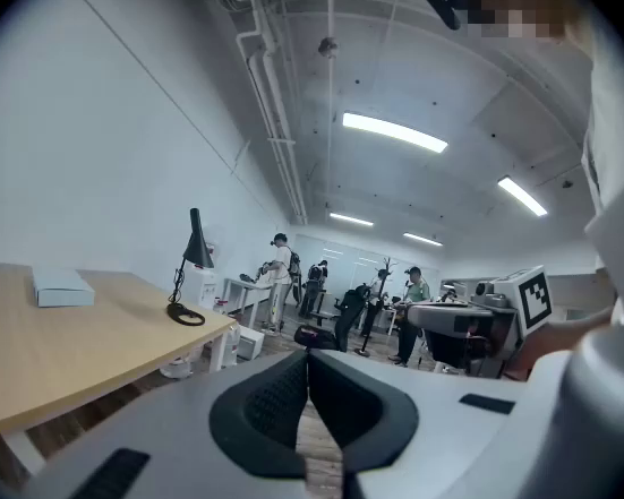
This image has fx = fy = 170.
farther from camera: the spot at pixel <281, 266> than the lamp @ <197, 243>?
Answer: Yes.
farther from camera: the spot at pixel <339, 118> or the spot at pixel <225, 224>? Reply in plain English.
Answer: The spot at pixel <339, 118> is further away.
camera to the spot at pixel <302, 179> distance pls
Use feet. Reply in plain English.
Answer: 12.7 ft, roughly.
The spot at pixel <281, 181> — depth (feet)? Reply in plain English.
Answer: It's roughly 13.1 ft from the lens.
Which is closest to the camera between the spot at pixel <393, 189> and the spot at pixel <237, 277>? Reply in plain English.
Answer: The spot at pixel <237, 277>, by the look of it.
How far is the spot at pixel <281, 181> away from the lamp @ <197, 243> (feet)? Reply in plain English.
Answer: ~12.2 ft
